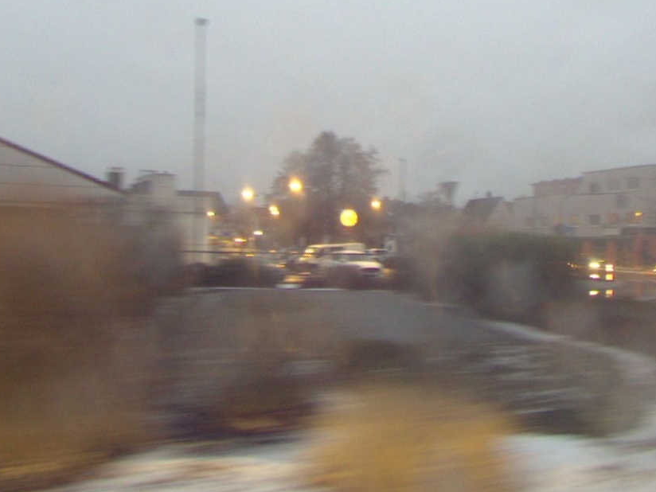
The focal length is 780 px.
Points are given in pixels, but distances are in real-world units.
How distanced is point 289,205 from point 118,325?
184 feet

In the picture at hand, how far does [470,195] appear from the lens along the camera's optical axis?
12.0 m

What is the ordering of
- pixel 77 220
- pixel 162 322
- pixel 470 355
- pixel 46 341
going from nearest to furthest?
pixel 46 341 → pixel 77 220 → pixel 162 322 → pixel 470 355

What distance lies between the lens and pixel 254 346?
4.94 m

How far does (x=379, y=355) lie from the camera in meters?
5.54

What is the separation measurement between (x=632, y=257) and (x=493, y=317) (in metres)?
4.82

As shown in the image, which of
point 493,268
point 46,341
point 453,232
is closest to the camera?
point 46,341

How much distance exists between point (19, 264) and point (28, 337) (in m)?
0.39

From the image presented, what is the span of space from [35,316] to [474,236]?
657cm

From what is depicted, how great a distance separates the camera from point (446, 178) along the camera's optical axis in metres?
28.3

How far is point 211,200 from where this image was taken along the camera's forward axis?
38.4m

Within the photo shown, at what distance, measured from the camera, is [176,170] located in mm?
40492

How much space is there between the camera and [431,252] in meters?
12.4

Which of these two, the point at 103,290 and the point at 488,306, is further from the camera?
the point at 488,306

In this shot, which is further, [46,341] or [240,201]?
[240,201]

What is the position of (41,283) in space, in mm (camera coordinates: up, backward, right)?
(-192, -4159, -1527)

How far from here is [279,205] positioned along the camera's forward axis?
198ft

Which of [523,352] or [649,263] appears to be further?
[649,263]

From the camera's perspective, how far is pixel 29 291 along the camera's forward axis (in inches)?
163

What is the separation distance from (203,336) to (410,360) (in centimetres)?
155

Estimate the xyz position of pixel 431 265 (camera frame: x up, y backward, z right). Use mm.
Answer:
(-295, -12468, 1645)

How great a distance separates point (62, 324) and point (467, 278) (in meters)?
6.58

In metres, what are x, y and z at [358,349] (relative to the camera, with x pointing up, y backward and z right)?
(-0.71, -5.65, 0.22)
